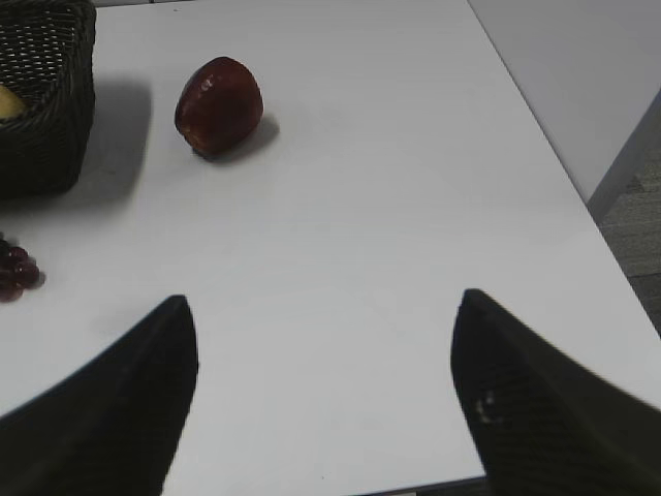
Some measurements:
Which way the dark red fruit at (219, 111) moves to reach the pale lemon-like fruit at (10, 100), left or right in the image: left.
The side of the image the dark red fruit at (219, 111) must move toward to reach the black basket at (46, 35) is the left.
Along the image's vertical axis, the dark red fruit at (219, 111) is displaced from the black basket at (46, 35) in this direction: down.
